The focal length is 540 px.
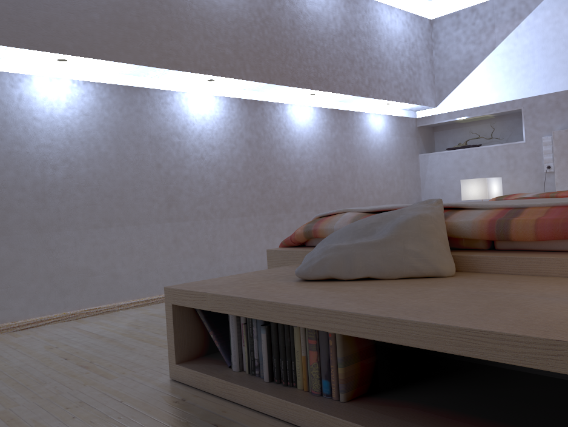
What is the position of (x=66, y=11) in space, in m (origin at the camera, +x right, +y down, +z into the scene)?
(-1.10, -1.02, 2.70)

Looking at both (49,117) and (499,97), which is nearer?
(49,117)

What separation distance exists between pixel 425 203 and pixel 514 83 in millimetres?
3192

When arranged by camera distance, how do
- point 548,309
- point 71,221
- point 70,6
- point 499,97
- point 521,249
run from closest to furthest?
point 548,309, point 521,249, point 70,6, point 71,221, point 499,97

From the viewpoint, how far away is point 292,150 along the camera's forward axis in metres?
4.07

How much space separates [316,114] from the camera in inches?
168

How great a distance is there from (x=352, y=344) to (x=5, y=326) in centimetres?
204

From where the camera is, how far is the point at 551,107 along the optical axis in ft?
14.2

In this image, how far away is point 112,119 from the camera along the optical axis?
3.09 meters

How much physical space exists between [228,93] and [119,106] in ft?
2.71

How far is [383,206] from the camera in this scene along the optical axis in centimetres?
231

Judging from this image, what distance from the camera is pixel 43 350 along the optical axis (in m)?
2.27

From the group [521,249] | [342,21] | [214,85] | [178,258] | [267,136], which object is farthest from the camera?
[342,21]

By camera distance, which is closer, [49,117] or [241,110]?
[49,117]

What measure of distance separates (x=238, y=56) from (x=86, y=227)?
56.6 inches

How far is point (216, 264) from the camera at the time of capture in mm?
3563

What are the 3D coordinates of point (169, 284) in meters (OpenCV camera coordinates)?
(-0.71, 0.44, 3.32)

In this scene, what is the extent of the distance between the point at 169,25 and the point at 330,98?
62.5 inches

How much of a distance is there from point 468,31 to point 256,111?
89.6 inches

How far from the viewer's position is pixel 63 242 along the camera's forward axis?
9.46 ft

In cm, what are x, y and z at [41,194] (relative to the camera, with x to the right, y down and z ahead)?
(-127, -10, 281)

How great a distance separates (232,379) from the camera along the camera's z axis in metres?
1.56

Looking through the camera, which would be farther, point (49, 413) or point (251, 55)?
point (251, 55)
